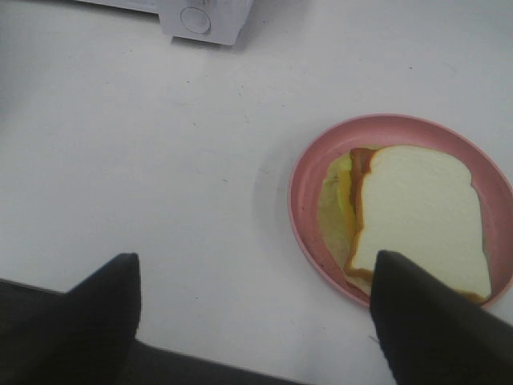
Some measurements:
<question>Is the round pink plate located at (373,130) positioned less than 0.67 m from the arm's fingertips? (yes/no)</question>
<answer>Yes.</answer>
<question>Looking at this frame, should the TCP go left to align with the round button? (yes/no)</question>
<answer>Yes.</answer>
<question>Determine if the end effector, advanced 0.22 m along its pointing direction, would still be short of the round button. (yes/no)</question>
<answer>Yes.</answer>
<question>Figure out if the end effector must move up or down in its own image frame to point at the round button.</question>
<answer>Up.</answer>
